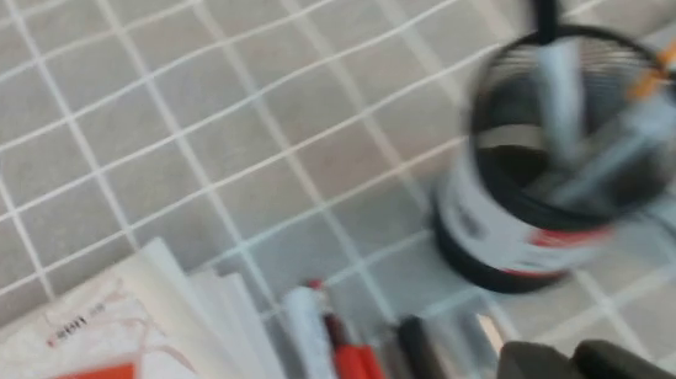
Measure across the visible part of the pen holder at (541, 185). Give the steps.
Physical size ≈ 7.0 cm
Edges: (468, 131), (653, 197)
Size in pixels = √((653 - 468)² + (197 - 131)²) = 196 px
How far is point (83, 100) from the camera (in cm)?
42.5
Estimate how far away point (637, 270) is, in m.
0.38
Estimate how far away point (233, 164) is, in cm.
40.7
